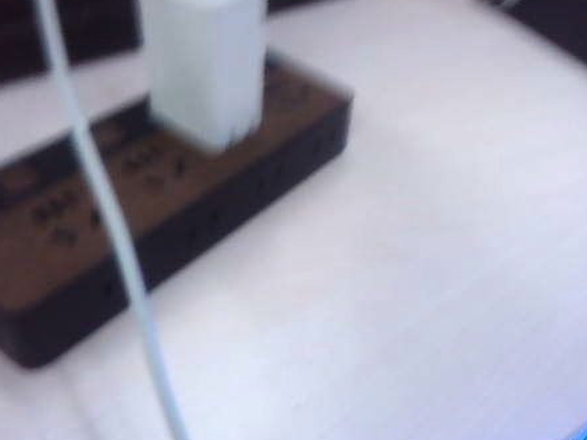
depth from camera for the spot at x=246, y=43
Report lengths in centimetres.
It's 23.8 centimetres away.
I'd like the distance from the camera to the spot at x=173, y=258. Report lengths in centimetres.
23.9 centimetres from the camera.
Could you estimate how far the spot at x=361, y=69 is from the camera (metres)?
About 0.378 metres.
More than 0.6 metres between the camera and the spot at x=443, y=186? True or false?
false
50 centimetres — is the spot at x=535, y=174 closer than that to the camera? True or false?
true
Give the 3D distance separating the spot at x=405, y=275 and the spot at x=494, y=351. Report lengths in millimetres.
About 48 millimetres, straight-line.
